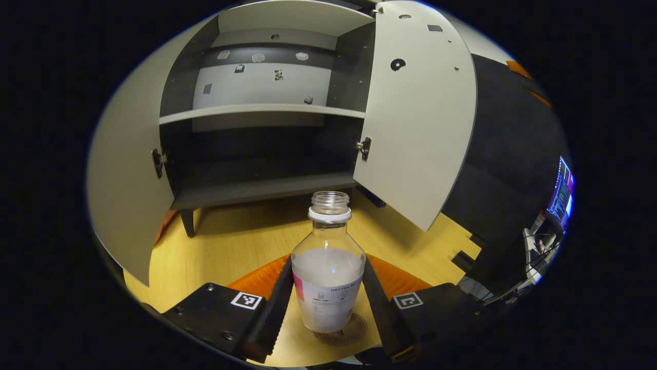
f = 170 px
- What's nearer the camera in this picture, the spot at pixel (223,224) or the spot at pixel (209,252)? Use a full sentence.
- In this photo, of the spot at pixel (223,224) and the spot at pixel (209,252), the one closer to the camera is the spot at pixel (209,252).
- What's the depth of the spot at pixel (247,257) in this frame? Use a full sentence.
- Relative to the camera, the spot at pixel (247,257) sits at a depth of 10.5 inches.
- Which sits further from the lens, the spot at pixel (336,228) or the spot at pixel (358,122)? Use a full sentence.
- Between the spot at pixel (336,228) and the spot at pixel (358,122), the one that lies farther from the camera is the spot at pixel (358,122).
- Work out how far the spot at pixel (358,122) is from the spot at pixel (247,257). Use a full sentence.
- The actual distance between the spot at pixel (358,122) and the spot at pixel (247,257) is close to 16.5 inches.
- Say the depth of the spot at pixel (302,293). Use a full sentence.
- The distance between the lens and the spot at pixel (302,293) is 4.1 inches.
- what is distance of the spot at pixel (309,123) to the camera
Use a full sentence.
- The camera is separated from the spot at pixel (309,123) by 20.3 inches.
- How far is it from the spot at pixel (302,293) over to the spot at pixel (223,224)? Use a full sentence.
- Going straight from the spot at pixel (302,293) to the spot at pixel (223,224) covers 12.7 inches.
